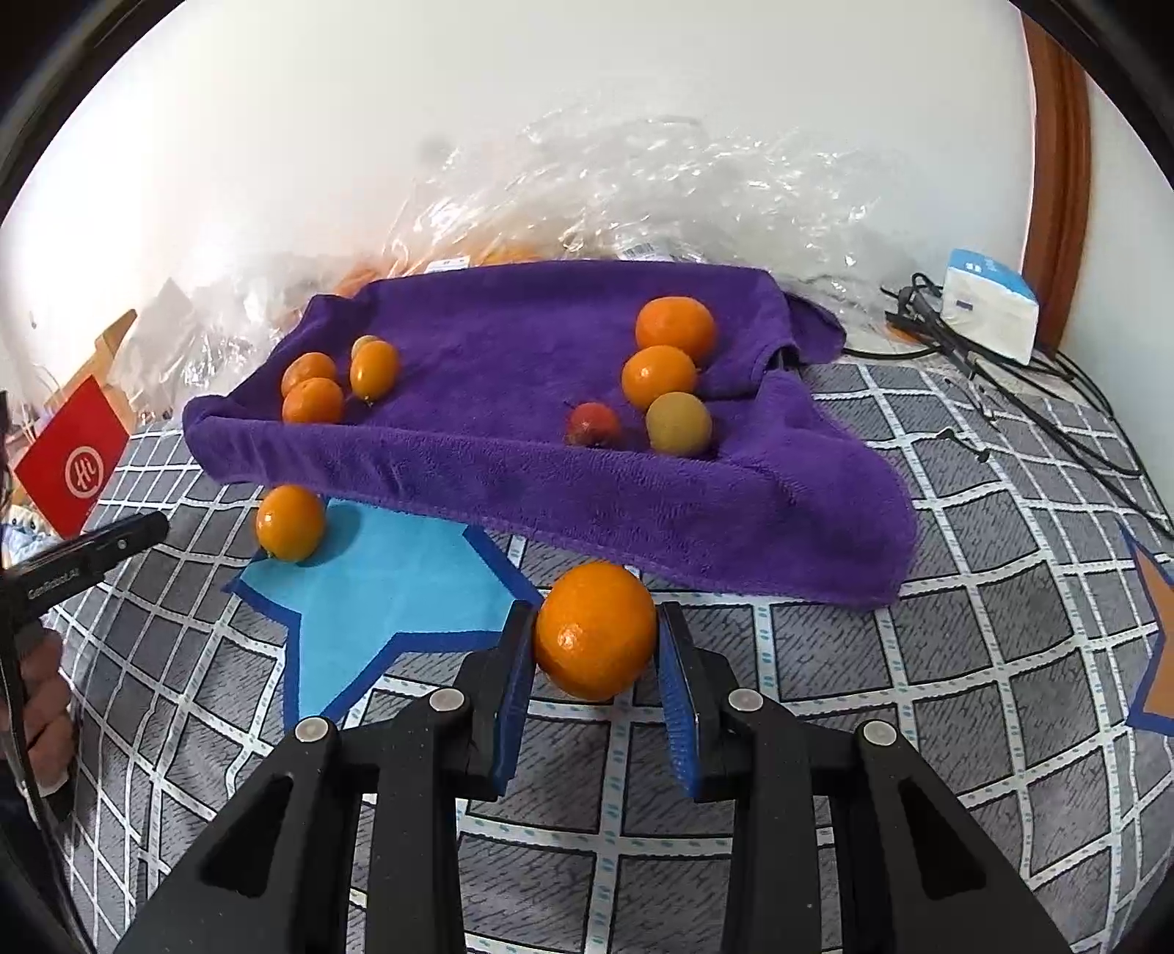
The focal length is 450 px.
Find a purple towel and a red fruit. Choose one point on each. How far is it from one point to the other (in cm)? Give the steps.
Purple towel: at (792, 508), depth ≈ 12.3 cm
Red fruit: at (593, 425), depth ≈ 17.3 cm
Offset in the image plane ≈ 6.6 cm
Depth offset = 17.3 - 12.3 = 5.0 cm
Distance = √(offset in the image plane² + depth offset²) = √(6.6² + 5.0²) = 8.3 cm
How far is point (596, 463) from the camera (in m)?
0.14
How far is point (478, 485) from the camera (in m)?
0.16
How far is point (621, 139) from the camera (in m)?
0.32
